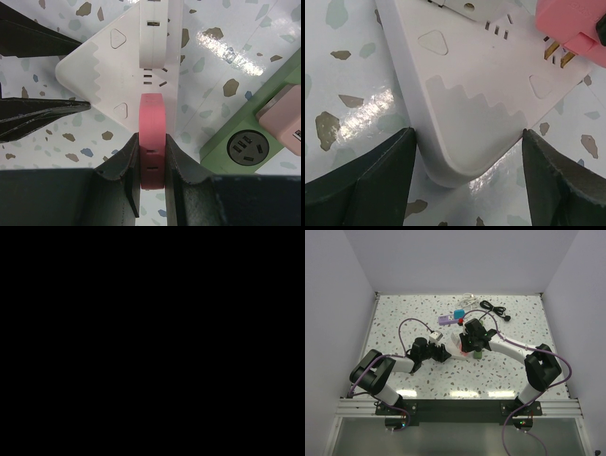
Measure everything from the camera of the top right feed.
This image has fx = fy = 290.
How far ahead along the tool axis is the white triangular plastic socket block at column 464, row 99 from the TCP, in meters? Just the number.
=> 0.007
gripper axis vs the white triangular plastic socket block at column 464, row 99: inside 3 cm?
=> Yes.
